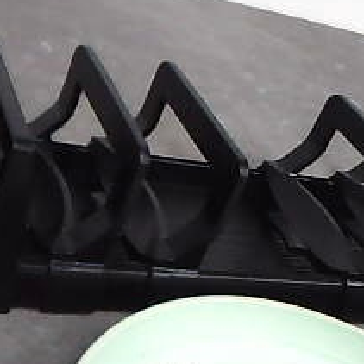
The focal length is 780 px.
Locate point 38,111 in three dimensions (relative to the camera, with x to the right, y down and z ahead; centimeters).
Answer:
(-8.6, -4.2, 47.2)

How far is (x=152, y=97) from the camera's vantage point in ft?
1.308

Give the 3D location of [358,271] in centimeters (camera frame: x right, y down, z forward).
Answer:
(8.8, 4.5, 38.9)

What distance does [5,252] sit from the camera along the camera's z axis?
0.297 m

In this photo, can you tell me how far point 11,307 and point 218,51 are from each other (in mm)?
422

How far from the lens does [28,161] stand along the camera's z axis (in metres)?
0.276

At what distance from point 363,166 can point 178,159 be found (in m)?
0.115

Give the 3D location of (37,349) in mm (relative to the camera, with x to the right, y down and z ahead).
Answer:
(-56, 65, 298)

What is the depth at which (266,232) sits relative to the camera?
430 mm

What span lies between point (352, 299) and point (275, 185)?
0.092 meters

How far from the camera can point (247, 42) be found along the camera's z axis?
2.406 feet

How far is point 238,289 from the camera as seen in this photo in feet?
1.173

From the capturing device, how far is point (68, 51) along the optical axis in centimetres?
56.7

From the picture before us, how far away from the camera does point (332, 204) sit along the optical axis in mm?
463

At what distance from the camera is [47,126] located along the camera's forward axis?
1.268ft
